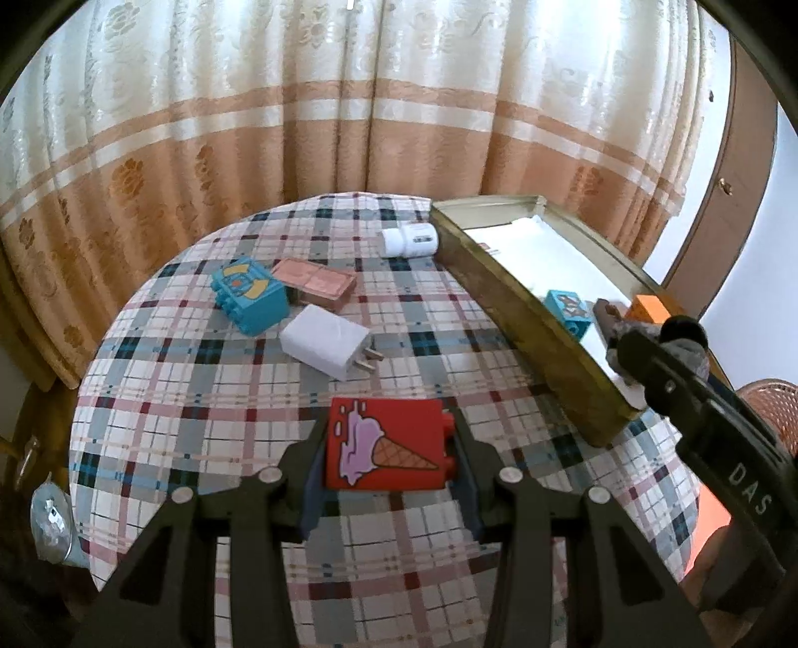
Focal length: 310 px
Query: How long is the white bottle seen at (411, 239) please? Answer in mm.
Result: around 61 millimetres
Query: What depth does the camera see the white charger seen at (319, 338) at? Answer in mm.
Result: around 198 millimetres
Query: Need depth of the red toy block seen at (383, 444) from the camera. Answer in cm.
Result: around 9.3 centimetres
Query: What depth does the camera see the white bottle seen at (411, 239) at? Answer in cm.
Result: around 28.9 centimetres
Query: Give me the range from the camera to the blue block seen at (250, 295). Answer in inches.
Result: around 8.1 inches
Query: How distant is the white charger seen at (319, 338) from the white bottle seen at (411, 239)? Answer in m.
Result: around 0.150 metres
